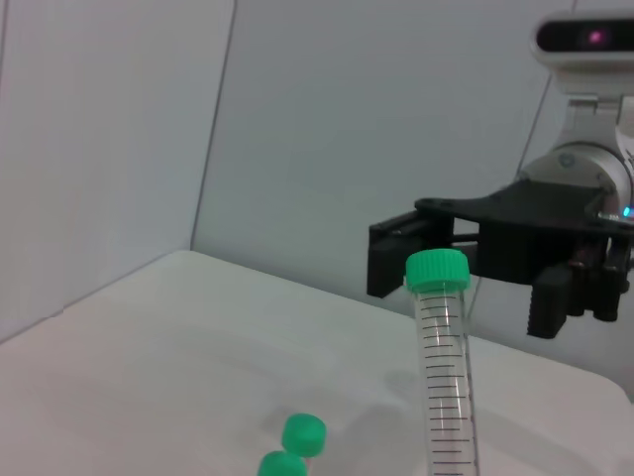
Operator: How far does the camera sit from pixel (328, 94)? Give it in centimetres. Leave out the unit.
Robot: 76.4
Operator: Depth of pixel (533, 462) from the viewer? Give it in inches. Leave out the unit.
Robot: 20.5
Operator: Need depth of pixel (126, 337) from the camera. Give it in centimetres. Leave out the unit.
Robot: 55.5
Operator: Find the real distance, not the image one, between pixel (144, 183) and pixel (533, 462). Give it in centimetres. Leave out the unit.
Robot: 47.0
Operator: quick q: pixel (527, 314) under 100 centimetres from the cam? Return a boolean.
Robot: True
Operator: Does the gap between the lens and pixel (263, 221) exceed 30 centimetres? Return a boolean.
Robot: True
